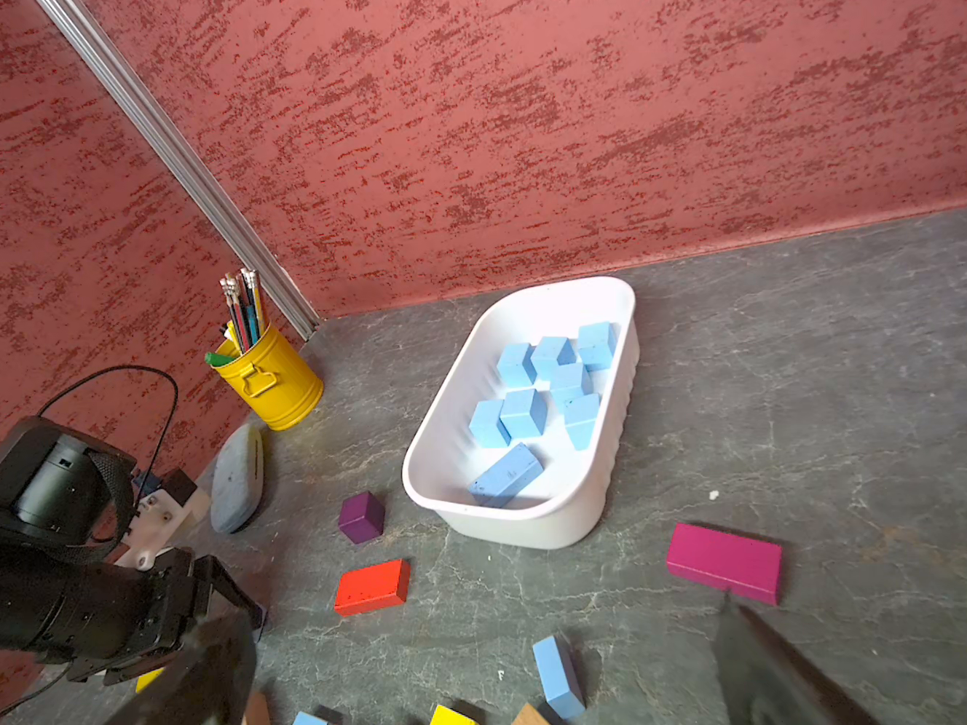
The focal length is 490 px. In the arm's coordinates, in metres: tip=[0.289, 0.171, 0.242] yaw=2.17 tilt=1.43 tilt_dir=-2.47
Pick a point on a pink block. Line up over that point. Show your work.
Pink block: pixel (718, 559)
Going straight down, the gripper lands: below the picture
Gap right in the picture: about 0.052 m
Gap up in the picture: about 0.130 m
Picture right, in the arm's axes = (cos(yaw), sin(yaw)) = (cos(2.17), sin(2.17)) = (-0.564, 0.826)
Picture up, in the arm's axes = (-sin(yaw), cos(yaw)) = (-0.826, -0.564)
Move = gap right * picture right + gap up * picture up = 0.052 * (-0.564, 0.826) + 0.130 * (-0.826, -0.564) = (-0.137, -0.030) m
Goal = tip + move = (0.289, 0.171) + (-0.137, -0.030) = (0.152, 0.141) m
Distance to move = sqrt((-0.137)^2 + (-0.030)^2) = 0.140 m
Lined up already (within 0.02 m)? 0.140 >= 0.02, so no
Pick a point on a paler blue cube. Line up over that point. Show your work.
Paler blue cube: pixel (597, 334)
Going straight down, the gripper lands: below the picture
Gap right in the picture: about 0.028 m
Gap up in the picture: about 0.346 m
Picture right, in the arm's axes = (cos(yaw), sin(yaw)) = (cos(2.17), sin(2.17)) = (-0.564, 0.826)
Picture up, in the arm's axes = (-sin(yaw), cos(yaw)) = (-0.826, -0.564)
Move = gap right * picture right + gap up * picture up = 0.028 * (-0.564, 0.826) + 0.346 * (-0.826, -0.564) = (-0.302, -0.172) m
Goal = tip + move = (0.289, 0.171) + (-0.302, -0.172) = (-0.013, -0.001) m
Distance to move = sqrt((-0.302)^2 + (-0.172)^2) = 0.348 m
Lined up already (within 0.02 m)? 0.348 >= 0.02, so no
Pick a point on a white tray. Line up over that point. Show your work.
White tray: pixel (548, 516)
Going straight down, the gripper lands: below the picture
Gap right in the picture: about -0.037 m
Gap up in the picture: about 0.164 m
Picture right, in the arm's axes = (cos(yaw), sin(yaw)) = (cos(2.17), sin(2.17)) = (-0.564, 0.826)
Picture up, in the arm's axes = (-sin(yaw), cos(yaw)) = (-0.826, -0.564)
Move = gap right * picture right + gap up * picture up = -0.037 * (-0.564, 0.826) + 0.164 * (-0.826, -0.564) = (-0.115, -0.123) m
Goal = tip + move = (0.289, 0.171) + (-0.115, -0.123) = (0.174, 0.048) m
Distance to move = sqrt((-0.115)^2 + (-0.123)^2) = 0.168 m
Lined up already (within 0.02 m)? 0.168 >= 0.02, so no
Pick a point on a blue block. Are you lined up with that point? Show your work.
Blue block: pixel (553, 656)
Going straight down, the gripper lands: below the picture
Gap right in the picture: about -0.053 m
Gap up in the picture: about 0.093 m
Picture right, in the arm's axes = (cos(yaw), sin(yaw)) = (cos(2.17), sin(2.17)) = (-0.564, 0.826)
Picture up, in the arm's axes = (-sin(yaw), cos(yaw)) = (-0.826, -0.564)
Move = gap right * picture right + gap up * picture up = -0.053 * (-0.564, 0.826) + 0.093 * (-0.826, -0.564) = (-0.047, -0.096) m
Goal = tip + move = (0.289, 0.171) + (-0.047, -0.096) = (0.242, 0.075) m
Distance to move = sqrt((-0.047)^2 + (-0.096)^2) = 0.107 m
Lined up (within 0.02 m)? 0.107 >= 0.02, so no
